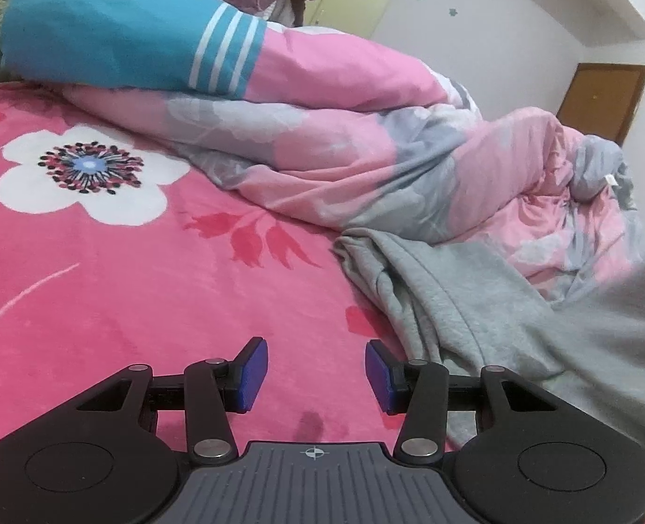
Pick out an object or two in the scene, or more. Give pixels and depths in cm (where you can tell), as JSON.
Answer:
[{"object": "bed", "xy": [80, 294], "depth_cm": 17.3}, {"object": "grey garment", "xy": [478, 311]}, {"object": "brown door", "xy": [602, 98]}]

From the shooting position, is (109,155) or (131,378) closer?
(131,378)

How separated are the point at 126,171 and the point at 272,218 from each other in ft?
0.583

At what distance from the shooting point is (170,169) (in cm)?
38.4

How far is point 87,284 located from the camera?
182 millimetres

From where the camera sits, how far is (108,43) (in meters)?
0.317

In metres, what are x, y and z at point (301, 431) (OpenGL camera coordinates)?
(-0.011, -0.088, -0.168)

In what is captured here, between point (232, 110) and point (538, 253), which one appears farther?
point (538, 253)

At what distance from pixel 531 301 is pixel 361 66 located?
388 mm

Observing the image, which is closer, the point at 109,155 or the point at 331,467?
the point at 331,467

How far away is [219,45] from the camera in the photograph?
1.158 feet

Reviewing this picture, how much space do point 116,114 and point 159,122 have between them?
0.076 metres

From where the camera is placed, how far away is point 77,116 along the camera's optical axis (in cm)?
38.6

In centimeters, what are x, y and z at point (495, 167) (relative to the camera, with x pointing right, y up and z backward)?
(25.5, 13.9, -46.1)

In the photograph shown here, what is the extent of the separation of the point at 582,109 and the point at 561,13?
86.0 cm

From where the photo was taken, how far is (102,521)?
3.6 cm

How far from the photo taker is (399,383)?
0.330ft

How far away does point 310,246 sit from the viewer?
0.379 m
